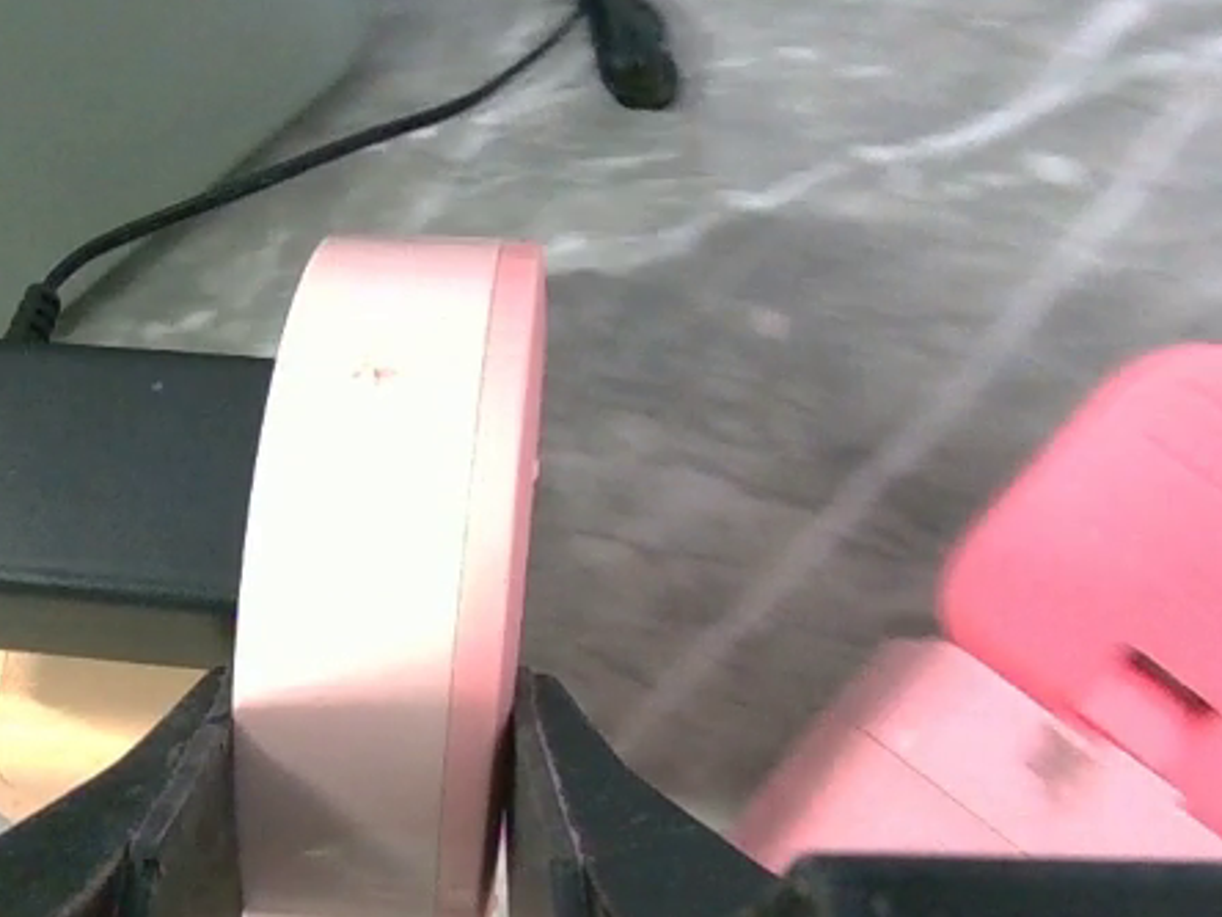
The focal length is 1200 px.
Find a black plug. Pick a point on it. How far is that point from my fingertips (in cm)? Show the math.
Where the fingertips would meet: at (390, 698), depth ≈ 14.9 cm
Black plug: at (59, 502), depth ≈ 14.1 cm
Forward = object depth - fingertip depth = 14.1 - 14.9 = -0.8 cm
Right of the fingertips ≈ -3.9 cm
Down from the fingertips ≈ -2.4 cm
Distance = √(forward² + right² + down²) = √((-0.8)² + (-3.9)² + (-2.4)²) = 4.6 cm
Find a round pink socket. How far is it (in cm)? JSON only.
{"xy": [392, 557], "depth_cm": 12.2}
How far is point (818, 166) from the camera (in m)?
0.224
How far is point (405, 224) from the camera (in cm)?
25.3
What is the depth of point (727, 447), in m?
0.225
